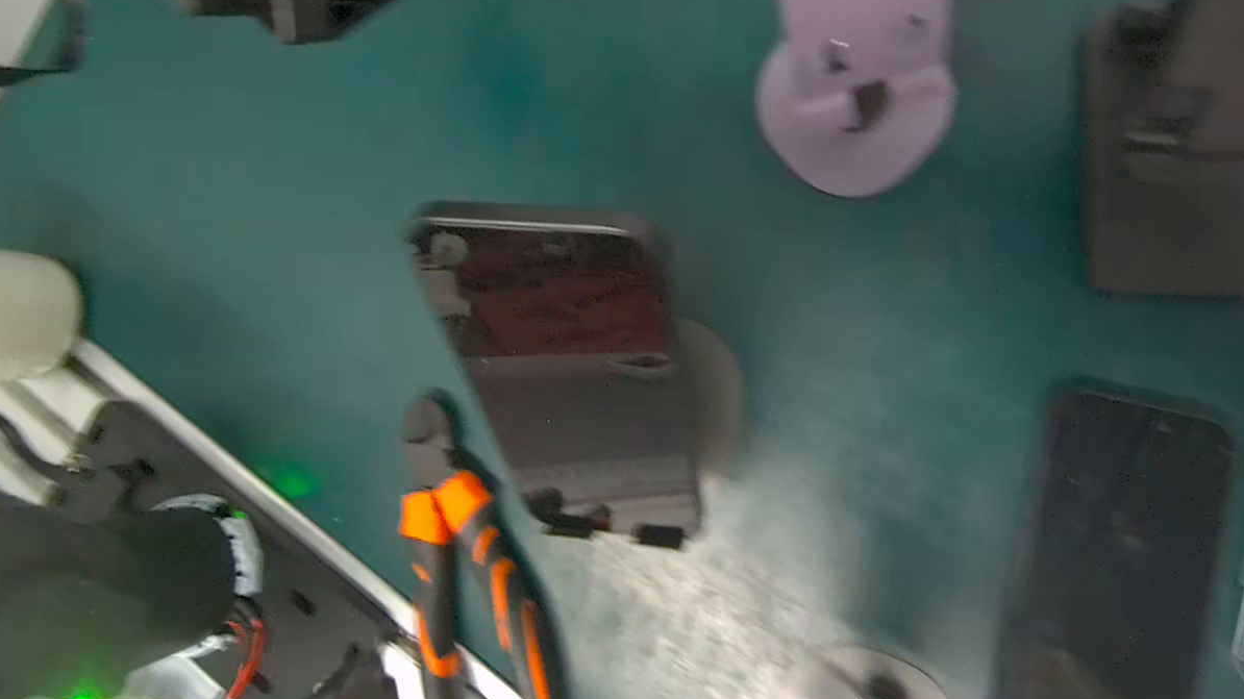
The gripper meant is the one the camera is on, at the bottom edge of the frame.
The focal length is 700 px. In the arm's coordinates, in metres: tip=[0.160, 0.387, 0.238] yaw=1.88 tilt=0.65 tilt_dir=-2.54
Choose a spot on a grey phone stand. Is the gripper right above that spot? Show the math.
Grey phone stand: pixel (714, 391)
Where the gripper would land: (805, 491)
Error right in the picture ≈ -0.040 m
Error up in the picture ≈ 0.042 m
Picture right, in the arm's axes = (cos(yaw), sin(yaw)) = (cos(1.88), sin(1.88)) = (-0.304, 0.953)
Picture up, in the arm's axes = (-sin(yaw), cos(yaw)) = (-0.953, -0.304)
Move = error right * picture right + error up * picture up = -0.040 * (-0.304, 0.953) + 0.042 * (-0.953, -0.304) = (-0.028, -0.051) m
Goal = tip + move = (0.160, 0.387) + (-0.028, -0.051) = (0.132, 0.336) m
Distance to move = sqrt((-0.028)^2 + (-0.051)^2) = 0.058 m
Lined up (within 0.02 m)? 0.058 >= 0.02, so no
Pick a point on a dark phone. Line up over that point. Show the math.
Dark phone: pixel (561, 362)
Where the gripper would land: (805, 491)
Error right in the picture ≈ -0.062 m
Error up in the picture ≈ 0.048 m
Picture right, in the arm's axes = (cos(yaw), sin(yaw)) = (cos(1.88), sin(1.88)) = (-0.304, 0.953)
Picture up, in the arm's axes = (-sin(yaw), cos(yaw)) = (-0.953, -0.304)
Move = error right * picture right + error up * picture up = -0.062 * (-0.304, 0.953) + 0.048 * (-0.953, -0.304) = (-0.027, -0.074) m
Goal = tip + move = (0.160, 0.387) + (-0.027, -0.074) = (0.133, 0.313) m
Distance to move = sqrt((-0.027)^2 + (-0.074)^2) = 0.079 m
Lined up already (within 0.02 m)? 0.079 >= 0.02, so no
